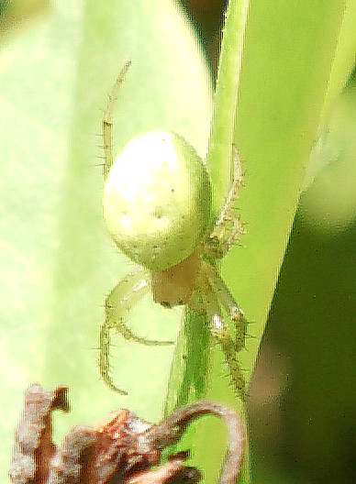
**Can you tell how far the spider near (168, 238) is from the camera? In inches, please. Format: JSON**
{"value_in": 1.9}

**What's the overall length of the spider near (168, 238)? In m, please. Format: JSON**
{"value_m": 0.013}

